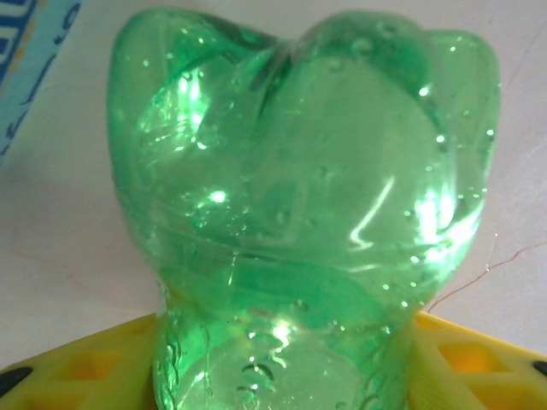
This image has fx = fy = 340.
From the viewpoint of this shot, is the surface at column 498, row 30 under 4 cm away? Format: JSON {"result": false}
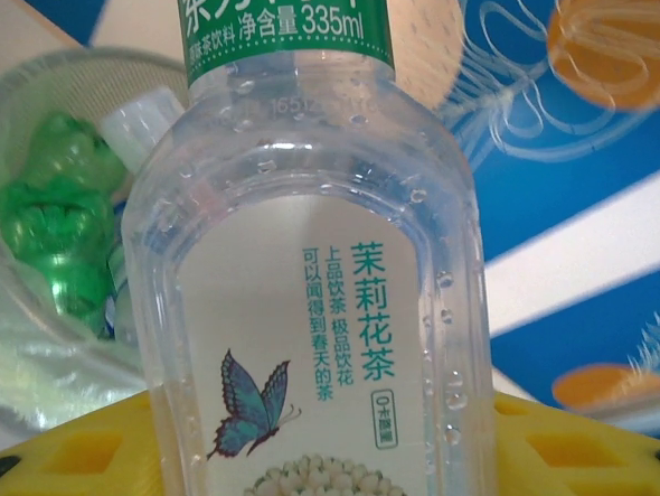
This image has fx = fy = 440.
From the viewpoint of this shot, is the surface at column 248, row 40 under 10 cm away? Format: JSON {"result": true}
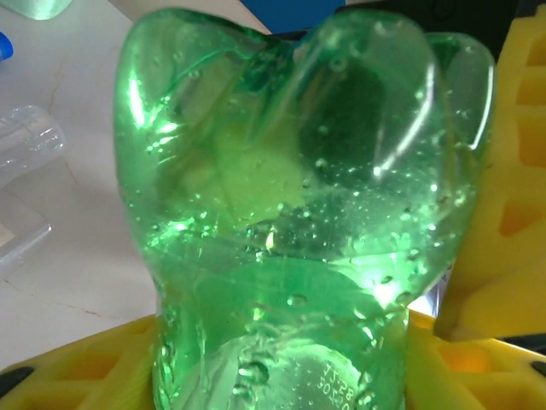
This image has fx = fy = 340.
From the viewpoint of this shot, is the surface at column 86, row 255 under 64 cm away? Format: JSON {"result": true}
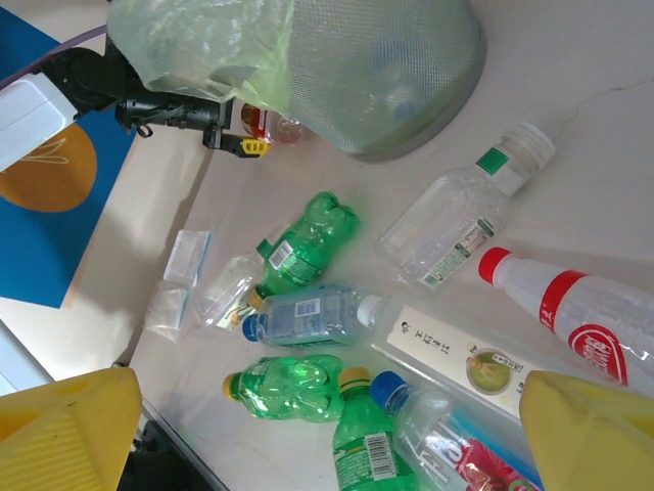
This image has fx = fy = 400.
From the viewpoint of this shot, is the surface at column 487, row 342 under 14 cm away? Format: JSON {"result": false}
